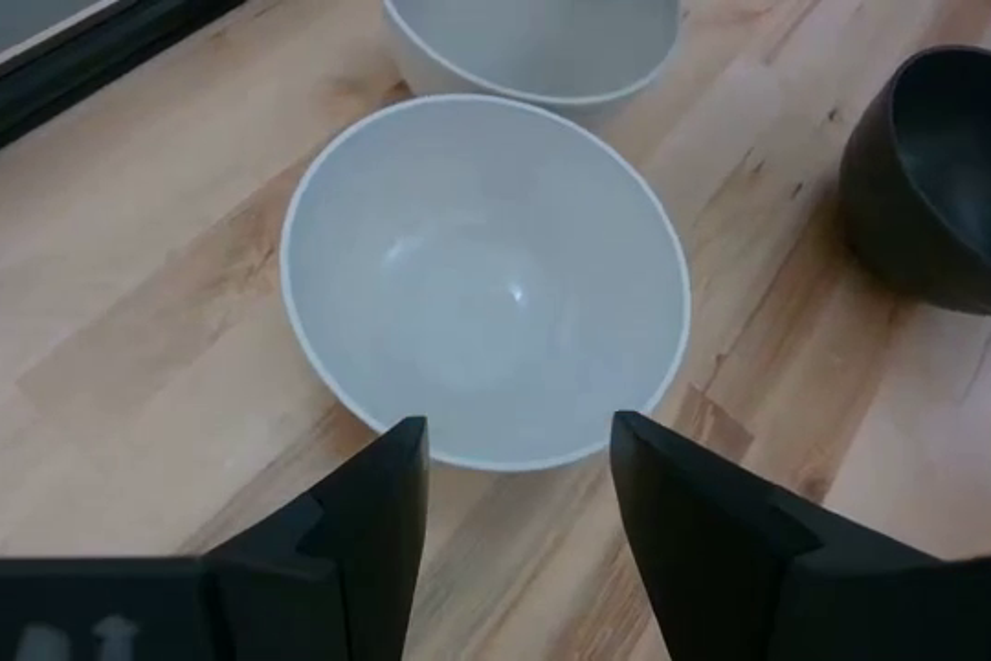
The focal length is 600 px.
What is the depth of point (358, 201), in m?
0.24
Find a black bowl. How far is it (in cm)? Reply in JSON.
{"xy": [944, 153], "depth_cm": 34.4}
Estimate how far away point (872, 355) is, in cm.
32.3
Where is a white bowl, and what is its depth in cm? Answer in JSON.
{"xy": [487, 278], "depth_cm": 28.3}
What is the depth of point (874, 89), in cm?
40.7
